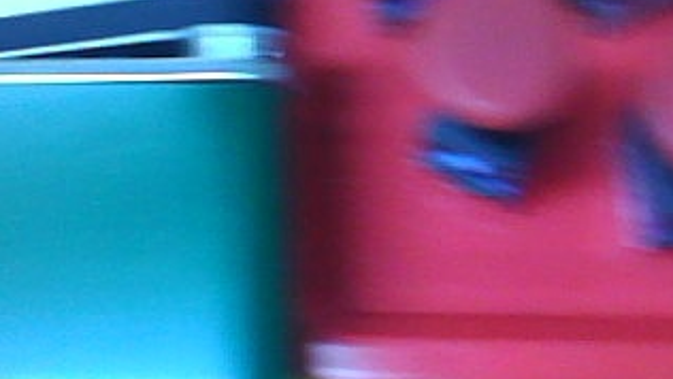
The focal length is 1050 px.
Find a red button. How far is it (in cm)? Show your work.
Location: (497, 52)
Endpoints: (416, 50), (578, 50)
Size in pixels = 578 - 416 = 162 px
Physical size ≈ 3.7 cm
Distance from the camera = focal length * physical size / size in pixels = 1050 * 3.7 / 162 = 24.0 cm
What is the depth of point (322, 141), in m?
0.32
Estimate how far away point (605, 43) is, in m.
0.32
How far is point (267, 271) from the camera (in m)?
0.25
